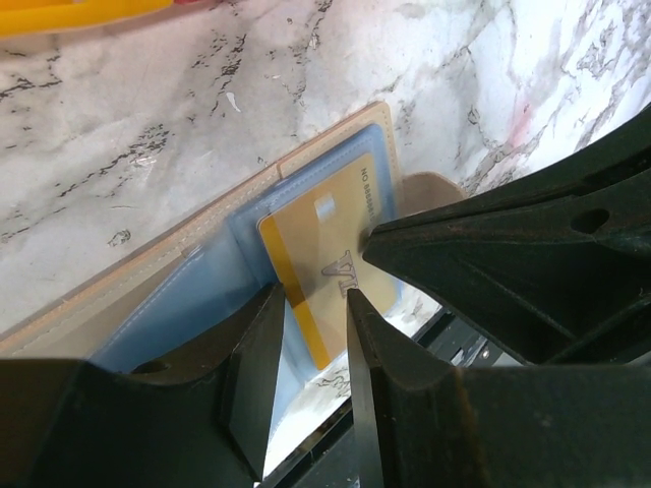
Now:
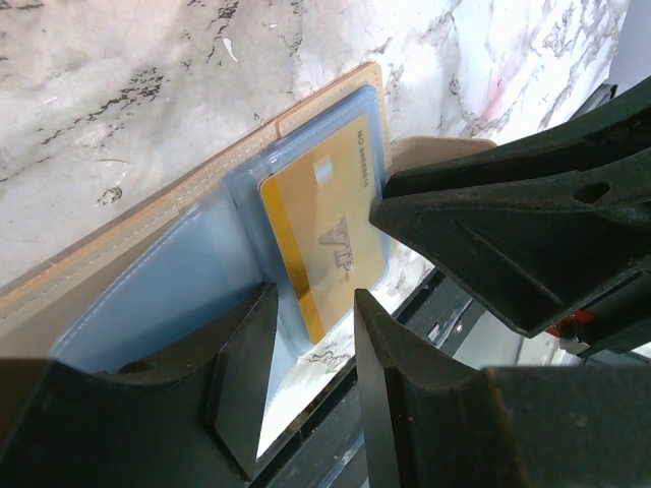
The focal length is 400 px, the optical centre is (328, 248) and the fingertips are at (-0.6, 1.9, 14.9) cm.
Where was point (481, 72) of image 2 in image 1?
[504, 100]
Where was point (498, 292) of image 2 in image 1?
[503, 324]
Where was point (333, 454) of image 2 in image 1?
[346, 477]
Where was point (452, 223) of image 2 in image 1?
[447, 256]
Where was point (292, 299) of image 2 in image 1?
[295, 327]
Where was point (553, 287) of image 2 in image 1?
[562, 320]
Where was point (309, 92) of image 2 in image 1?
[314, 133]
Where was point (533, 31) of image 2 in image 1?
[565, 54]
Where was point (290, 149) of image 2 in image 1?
[288, 190]
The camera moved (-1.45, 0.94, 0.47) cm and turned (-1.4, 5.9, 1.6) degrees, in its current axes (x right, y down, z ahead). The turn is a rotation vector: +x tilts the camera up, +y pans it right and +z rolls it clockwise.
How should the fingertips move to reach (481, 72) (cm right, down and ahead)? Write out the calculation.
Match in image 1: (504, 100)
Lens distortion: small
Without the rotation = (504, 100) rotated by (1.4, -5.9, -1.6) degrees = (454, 91)
Parallax in x = 454 - 481 = -27 px
Pixels from centre = 454 - 328 = 126 px
Depth = (focal length × move right - pixels from centre × move ahead) / parallax = (400 × (-1.45) - 126 × 0.47) / (-27) = (-580 - 59.22) / (-27) = -639.22 / (-27) = 23.7 cm
Right of the camera ≈ 9.2 cm
Down from the camera ≈ -10.6 cm
Offset = (right, down, depth) - fingertips = (9.2, -10.6, 23.7) - (-0.6, 1.9, 14.9) = (9.8, -12.5, 8.8) cm
Would the fingertips close on that exact spot? no
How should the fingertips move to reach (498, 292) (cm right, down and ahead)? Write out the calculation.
Match in image 1: (503, 324)
Lens distortion: small
Without the rotation = (503, 324) rotated by (1.4, -5.9, -1.6) degrees = (457, 307)
Parallax in x = 457 - 498 = -41 px
Pixels from centre = 457 - 328 = 129 px
Depth = (focal length × move right - pixels from centre × move ahead) / parallax = (400 × (-1.45) - 129 × 0.47) / (-41) = (-580 - 60.63) / (-41) = -640.63 / (-41) = 15.6 cm
Right of the camera = (x - centre x) × depth / focal length = (498 - 328) × 15.6 / 400 = 6.6 cm
Down from the camera = (y - centre y) × depth / focal length = (292 - 248) × 15.6 / 400 = 1.7 cm
Offset = (right, down, depth) - fingertips = (6.6, 1.7, 15.6) - (-0.6, 1.9, 14.9) = (7.2, -0.2, 0.7) cm
Would the fingertips close on that exact spot? no
